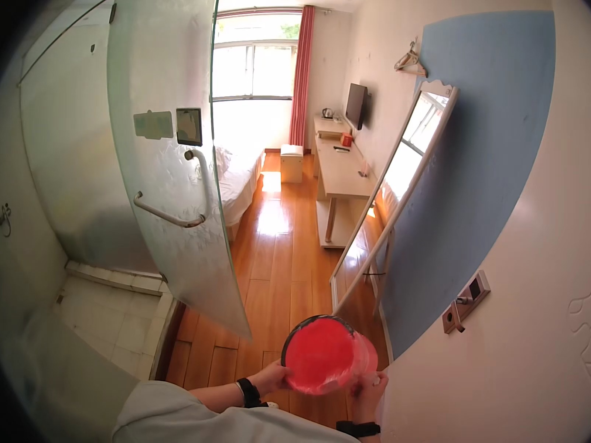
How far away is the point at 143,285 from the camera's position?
55.00 inches

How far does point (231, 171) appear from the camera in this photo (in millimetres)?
2089

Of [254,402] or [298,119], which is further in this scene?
[298,119]

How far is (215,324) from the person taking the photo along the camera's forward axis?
1.323 m

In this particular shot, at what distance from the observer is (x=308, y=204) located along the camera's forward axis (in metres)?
2.521

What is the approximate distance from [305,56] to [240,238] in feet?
8.334

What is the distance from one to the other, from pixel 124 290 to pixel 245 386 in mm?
1667

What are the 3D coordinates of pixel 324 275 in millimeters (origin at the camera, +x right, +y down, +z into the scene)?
(222, 416, 1714)

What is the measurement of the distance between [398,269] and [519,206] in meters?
0.963

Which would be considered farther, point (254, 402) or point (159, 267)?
point (159, 267)

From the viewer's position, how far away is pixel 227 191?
1852 mm

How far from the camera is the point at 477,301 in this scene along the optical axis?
1.432 feet

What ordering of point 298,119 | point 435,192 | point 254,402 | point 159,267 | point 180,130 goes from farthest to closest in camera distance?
1. point 298,119
2. point 159,267
3. point 435,192
4. point 180,130
5. point 254,402

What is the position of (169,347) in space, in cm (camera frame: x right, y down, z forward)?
(-82.0, 78.9, 112.1)

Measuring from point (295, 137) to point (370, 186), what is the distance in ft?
5.849

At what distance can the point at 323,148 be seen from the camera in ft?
7.647

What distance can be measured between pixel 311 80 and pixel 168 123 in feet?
9.597

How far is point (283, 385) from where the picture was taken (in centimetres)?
48.6

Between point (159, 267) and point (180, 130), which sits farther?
point (159, 267)

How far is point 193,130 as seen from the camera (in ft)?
1.750

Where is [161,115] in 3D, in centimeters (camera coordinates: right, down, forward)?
(-41.8, -32.1, 55.2)

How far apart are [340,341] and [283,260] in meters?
1.321

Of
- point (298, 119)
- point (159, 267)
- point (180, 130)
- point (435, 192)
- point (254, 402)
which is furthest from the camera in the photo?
point (298, 119)
